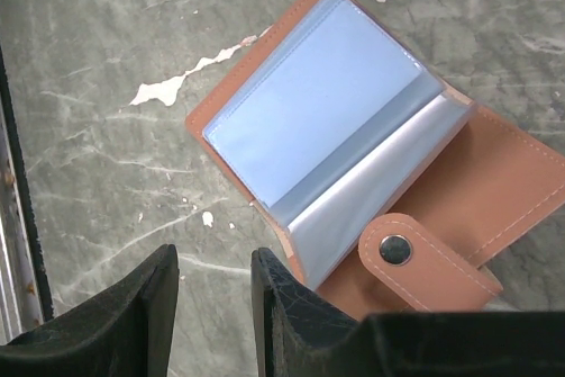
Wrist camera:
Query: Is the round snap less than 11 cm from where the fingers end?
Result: Yep
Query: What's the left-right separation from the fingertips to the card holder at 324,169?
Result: Roughly 4.7 cm right for the card holder at 324,169.
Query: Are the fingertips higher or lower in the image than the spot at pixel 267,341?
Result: The fingertips are higher in the image.
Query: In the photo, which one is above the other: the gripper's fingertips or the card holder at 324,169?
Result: In the photo, the card holder at 324,169 is above the gripper's fingertips.
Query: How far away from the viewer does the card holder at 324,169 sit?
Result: It's about 20.7 cm away.
